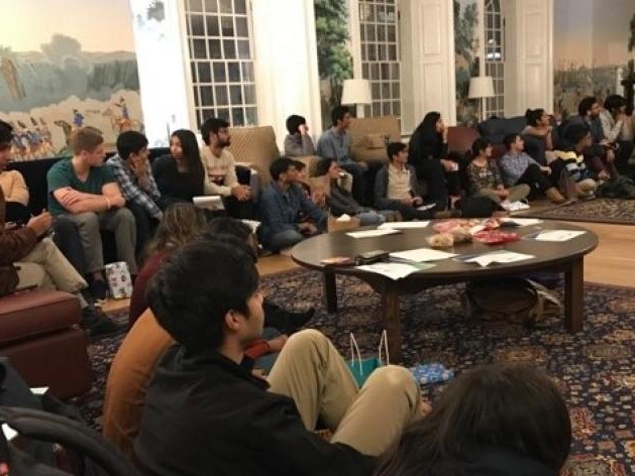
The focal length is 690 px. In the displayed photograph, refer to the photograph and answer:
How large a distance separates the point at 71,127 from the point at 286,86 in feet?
8.51

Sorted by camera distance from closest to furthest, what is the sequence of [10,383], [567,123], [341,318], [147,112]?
[10,383] < [341,318] < [147,112] < [567,123]

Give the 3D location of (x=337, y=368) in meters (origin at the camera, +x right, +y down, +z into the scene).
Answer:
(0.06, 0.36, 1.92)

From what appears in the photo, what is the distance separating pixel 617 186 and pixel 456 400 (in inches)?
280

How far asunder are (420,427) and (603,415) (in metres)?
1.70

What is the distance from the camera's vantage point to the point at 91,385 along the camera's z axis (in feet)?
9.93

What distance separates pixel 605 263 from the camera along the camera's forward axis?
15.3 ft

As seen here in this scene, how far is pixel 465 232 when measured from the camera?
364 centimetres

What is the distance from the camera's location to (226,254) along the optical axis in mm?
1463

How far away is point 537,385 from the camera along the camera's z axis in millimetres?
1044

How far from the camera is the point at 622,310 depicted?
11.9 feet

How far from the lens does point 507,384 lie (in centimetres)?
103

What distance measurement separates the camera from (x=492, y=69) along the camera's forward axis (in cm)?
1037

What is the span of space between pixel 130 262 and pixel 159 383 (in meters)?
3.48

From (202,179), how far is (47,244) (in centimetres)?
184

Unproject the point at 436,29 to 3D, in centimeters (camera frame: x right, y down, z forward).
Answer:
(156, -273, 902)

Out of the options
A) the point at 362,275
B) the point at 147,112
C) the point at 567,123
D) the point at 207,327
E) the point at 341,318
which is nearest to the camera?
the point at 207,327

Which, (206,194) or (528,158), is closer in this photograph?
(206,194)

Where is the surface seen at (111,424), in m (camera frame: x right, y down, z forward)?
(-0.54, 0.49, 1.79)

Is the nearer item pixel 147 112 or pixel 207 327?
pixel 207 327

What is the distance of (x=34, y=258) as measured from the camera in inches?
148

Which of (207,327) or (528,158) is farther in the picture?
(528,158)

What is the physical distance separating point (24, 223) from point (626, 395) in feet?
11.9
